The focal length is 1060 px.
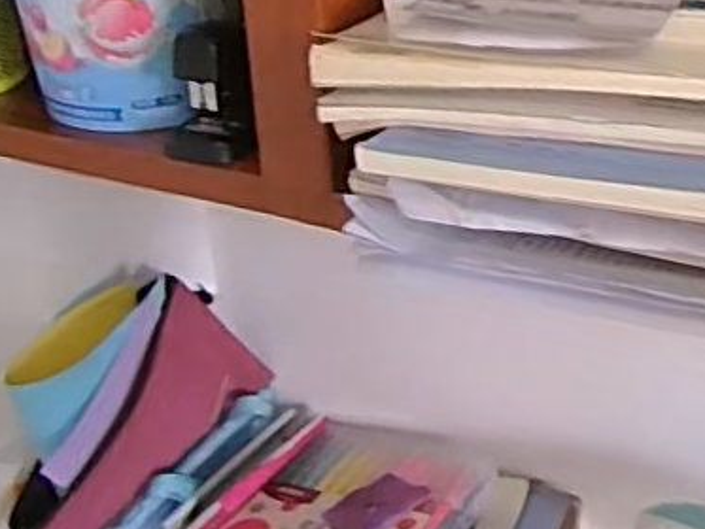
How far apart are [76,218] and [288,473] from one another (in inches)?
15.17

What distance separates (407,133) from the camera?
1.253ft

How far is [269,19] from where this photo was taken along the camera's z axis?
1.438 feet

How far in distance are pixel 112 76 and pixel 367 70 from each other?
0.181 m

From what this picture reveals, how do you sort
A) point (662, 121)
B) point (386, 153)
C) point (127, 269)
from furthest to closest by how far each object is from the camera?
point (127, 269) → point (386, 153) → point (662, 121)

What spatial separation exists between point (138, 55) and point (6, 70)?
12.7 centimetres

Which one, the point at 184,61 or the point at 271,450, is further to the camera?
the point at 271,450

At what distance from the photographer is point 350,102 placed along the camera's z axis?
39.4cm

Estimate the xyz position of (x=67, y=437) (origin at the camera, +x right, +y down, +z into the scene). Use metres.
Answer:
(-0.211, 0.128, 0.785)

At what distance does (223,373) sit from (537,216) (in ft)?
1.988

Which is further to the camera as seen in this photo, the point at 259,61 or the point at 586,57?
the point at 259,61

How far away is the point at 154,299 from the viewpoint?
82.2 centimetres

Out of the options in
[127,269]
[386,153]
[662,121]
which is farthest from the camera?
[127,269]

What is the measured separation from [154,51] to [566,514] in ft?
1.685

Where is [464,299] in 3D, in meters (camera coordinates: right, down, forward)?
(0.108, 0.034, 1.016)

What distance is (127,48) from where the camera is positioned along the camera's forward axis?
511mm

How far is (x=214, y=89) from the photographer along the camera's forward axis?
1.611ft

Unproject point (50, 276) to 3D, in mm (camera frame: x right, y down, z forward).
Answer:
(-317, 13, 1123)

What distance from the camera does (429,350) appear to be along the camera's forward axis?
3.355 ft

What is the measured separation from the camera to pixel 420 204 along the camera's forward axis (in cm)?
38.8

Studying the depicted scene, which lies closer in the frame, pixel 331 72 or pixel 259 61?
pixel 331 72

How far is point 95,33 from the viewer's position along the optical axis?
50.6 cm

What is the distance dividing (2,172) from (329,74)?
70.7 cm
